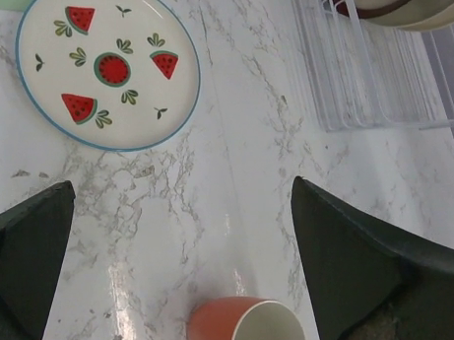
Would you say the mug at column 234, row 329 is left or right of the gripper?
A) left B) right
B)
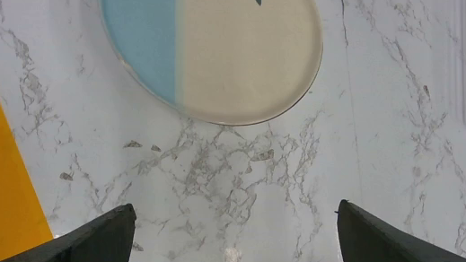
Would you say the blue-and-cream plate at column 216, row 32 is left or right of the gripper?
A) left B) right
A)
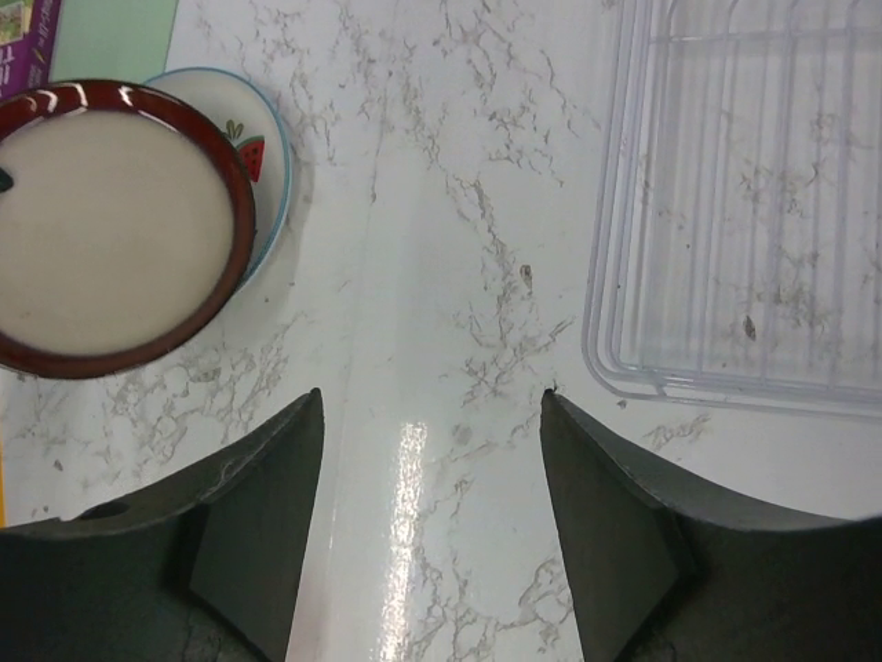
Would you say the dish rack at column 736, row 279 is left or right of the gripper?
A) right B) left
A)
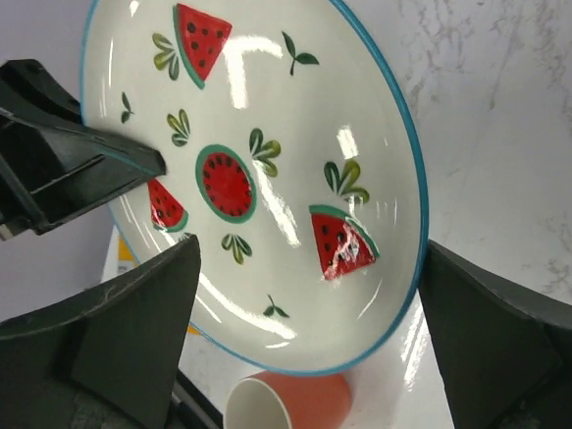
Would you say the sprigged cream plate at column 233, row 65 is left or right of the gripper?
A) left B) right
A)
